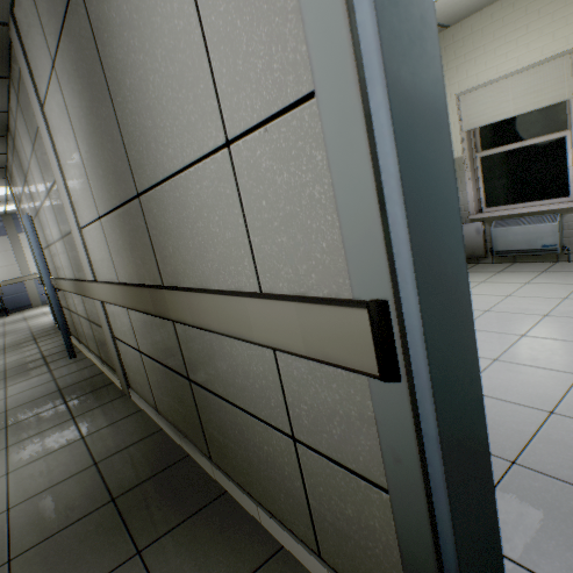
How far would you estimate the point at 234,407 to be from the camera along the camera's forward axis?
165 centimetres

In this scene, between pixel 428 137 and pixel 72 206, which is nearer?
pixel 428 137

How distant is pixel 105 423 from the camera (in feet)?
10.0

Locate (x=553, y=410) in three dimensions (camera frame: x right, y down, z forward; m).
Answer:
(1.47, 0.69, 2.10)

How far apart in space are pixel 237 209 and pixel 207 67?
41 centimetres

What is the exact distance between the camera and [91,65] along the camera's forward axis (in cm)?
183

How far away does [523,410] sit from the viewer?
215 cm

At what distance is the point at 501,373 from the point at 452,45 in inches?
185

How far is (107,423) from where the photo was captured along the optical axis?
120 inches

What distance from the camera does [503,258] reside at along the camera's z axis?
539cm

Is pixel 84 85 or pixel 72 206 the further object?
pixel 72 206

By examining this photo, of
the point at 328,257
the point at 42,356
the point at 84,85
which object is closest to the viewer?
the point at 328,257

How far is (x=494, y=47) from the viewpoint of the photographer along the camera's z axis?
15.6ft

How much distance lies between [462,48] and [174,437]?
5.83 m

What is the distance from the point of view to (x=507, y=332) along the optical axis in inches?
125

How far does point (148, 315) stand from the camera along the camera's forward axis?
2.30 meters

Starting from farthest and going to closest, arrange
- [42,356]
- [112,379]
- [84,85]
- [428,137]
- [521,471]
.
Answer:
[42,356] > [112,379] > [84,85] > [521,471] > [428,137]

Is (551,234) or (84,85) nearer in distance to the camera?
(84,85)

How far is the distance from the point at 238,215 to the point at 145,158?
2.41 ft

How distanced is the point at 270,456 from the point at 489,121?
17.4 feet

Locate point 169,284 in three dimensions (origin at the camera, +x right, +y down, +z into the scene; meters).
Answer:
(-0.59, -0.01, 1.85)

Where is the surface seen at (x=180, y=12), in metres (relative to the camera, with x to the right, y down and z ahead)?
(-0.32, -0.82, 1.10)

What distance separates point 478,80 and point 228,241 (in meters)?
5.31
